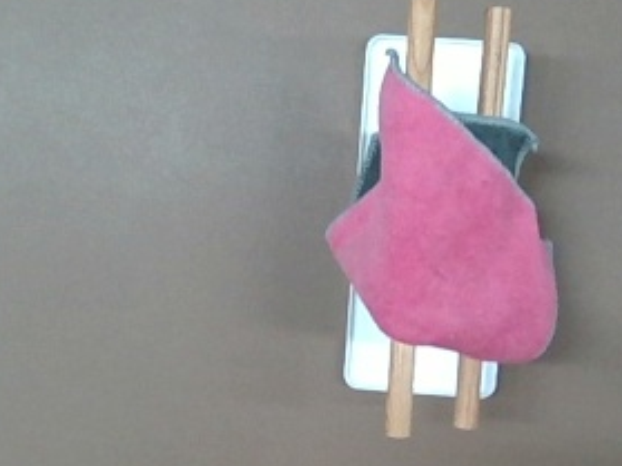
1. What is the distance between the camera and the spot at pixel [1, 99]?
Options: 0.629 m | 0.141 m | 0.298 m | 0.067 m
0.629 m
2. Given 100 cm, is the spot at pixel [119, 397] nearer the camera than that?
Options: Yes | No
Yes
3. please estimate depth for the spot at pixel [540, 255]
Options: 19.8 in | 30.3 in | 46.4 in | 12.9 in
19.8 in
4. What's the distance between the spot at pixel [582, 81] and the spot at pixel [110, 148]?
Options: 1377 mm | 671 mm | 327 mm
327 mm
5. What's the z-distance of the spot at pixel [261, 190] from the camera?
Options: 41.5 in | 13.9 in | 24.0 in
24.0 in
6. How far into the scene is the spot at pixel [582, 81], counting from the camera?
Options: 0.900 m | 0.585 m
0.585 m
